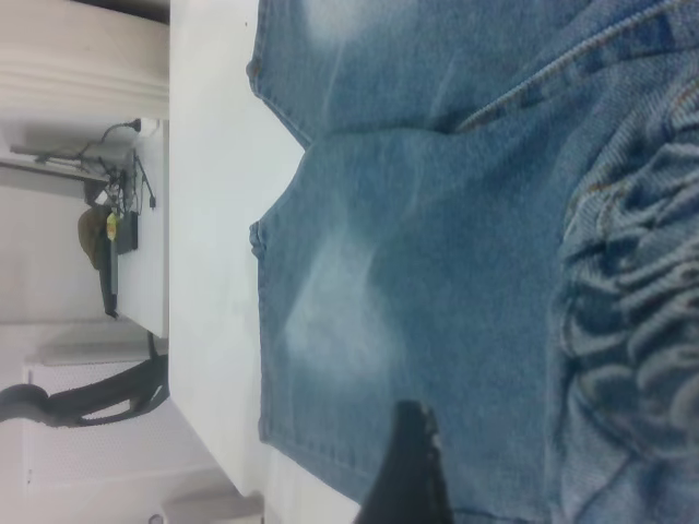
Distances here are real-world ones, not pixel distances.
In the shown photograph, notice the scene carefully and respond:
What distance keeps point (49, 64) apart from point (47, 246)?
209.7 cm

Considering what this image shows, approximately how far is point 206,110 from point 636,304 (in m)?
0.61

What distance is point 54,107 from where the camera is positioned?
3.354 ft

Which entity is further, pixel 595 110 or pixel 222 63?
pixel 222 63

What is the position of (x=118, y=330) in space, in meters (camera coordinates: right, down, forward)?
(-1.033, 0.287, 3.065)

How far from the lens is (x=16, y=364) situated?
9.573 feet

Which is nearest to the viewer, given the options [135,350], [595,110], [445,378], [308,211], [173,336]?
[595,110]

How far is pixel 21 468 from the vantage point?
3.01 meters

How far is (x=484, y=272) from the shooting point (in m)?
0.28

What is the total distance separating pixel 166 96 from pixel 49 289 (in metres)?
2.18

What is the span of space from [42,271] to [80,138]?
3.293ft

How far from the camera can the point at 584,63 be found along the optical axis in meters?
0.23

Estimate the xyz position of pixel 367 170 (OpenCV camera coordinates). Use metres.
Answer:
(0.013, -0.054, 0.366)

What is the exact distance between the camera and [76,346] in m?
3.02

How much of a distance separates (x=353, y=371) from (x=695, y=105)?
0.840 ft

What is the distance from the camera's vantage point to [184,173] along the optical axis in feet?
2.82

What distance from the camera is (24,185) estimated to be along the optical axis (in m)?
2.73

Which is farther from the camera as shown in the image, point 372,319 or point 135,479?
point 135,479

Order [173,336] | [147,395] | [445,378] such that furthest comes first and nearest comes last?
1. [147,395]
2. [173,336]
3. [445,378]

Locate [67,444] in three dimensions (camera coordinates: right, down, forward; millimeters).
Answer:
(-1252, 804, 3038)

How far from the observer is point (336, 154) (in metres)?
0.40

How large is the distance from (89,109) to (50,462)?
2481 mm

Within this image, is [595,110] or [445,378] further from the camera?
[445,378]
